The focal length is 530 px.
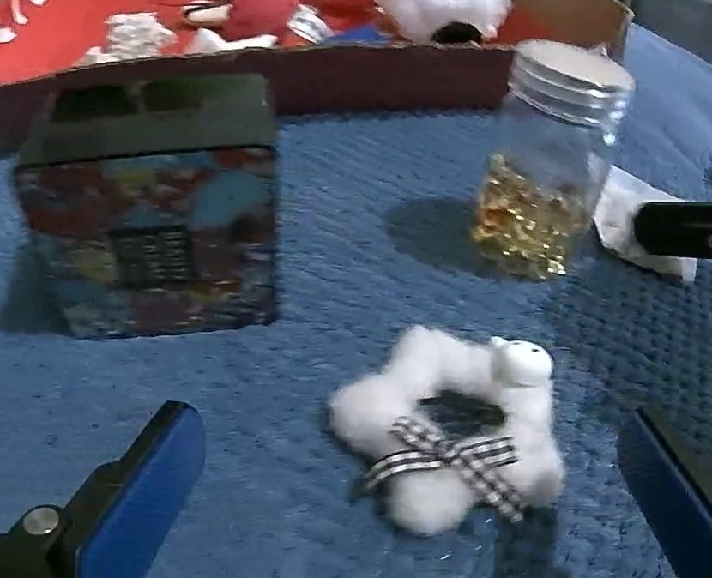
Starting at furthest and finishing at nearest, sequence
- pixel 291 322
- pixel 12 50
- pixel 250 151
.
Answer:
1. pixel 12 50
2. pixel 291 322
3. pixel 250 151

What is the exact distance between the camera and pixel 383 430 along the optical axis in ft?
0.421

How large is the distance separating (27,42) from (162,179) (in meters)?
0.236

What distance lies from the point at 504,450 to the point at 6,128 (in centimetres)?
24.7

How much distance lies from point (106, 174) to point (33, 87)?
13.0 centimetres

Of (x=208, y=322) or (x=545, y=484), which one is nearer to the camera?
(x=545, y=484)

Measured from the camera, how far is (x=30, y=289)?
16.1 cm

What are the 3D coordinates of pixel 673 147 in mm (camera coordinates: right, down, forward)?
(195, -87, 276)

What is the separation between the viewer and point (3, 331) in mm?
148

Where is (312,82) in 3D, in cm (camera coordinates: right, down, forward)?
(-2.1, -9.5, 23.1)

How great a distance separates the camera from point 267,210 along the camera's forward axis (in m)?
0.132

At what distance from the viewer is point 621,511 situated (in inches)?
4.80

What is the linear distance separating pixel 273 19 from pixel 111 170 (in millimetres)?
206

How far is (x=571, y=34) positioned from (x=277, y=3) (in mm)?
183

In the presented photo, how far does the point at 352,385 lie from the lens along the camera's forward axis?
140mm

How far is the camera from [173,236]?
0.131 meters

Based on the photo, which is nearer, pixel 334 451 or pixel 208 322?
pixel 334 451

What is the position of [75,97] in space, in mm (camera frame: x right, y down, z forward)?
(-80, -52, 126)

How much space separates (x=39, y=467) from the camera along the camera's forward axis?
12.0cm

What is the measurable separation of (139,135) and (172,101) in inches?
0.69

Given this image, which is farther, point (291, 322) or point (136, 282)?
point (291, 322)

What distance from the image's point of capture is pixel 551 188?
0.162 meters

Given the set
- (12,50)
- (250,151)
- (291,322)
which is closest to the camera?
(250,151)
